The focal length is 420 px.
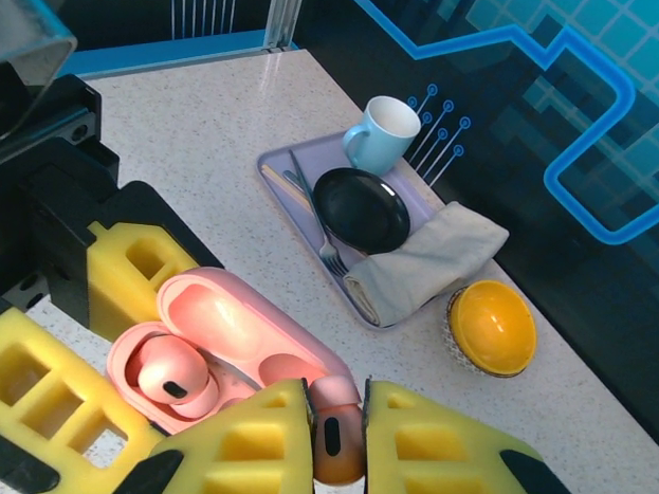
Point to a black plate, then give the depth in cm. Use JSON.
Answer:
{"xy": [361, 209], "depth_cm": 59.7}

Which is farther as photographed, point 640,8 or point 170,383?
point 640,8

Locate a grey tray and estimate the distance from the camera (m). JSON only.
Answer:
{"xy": [305, 163], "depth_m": 0.624}

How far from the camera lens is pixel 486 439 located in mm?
64

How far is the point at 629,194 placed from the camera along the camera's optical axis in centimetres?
48.3

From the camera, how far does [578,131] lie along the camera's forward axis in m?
0.499

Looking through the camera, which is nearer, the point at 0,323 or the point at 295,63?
the point at 0,323

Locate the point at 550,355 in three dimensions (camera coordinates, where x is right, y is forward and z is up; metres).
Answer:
(0.317, 0.584, -0.156)

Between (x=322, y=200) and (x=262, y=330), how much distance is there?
18.77 inches

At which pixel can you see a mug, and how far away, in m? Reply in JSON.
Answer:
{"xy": [380, 125], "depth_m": 0.619}

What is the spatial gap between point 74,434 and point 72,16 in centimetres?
68.5

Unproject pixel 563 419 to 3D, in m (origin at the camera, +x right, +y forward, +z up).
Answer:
(0.307, 0.534, -0.227)

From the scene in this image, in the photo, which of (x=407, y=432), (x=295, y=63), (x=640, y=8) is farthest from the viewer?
(x=295, y=63)

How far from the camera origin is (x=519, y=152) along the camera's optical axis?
0.564m

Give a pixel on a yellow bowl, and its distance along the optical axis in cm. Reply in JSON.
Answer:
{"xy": [494, 326], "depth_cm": 52.0}

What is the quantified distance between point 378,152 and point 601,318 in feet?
1.271

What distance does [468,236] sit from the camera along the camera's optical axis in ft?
1.940

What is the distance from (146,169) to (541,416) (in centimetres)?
60.1

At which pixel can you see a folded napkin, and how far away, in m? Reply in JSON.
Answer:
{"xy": [428, 258], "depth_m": 0.551}

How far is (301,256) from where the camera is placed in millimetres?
541

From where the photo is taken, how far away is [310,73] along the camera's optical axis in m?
0.764

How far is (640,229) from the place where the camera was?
488mm
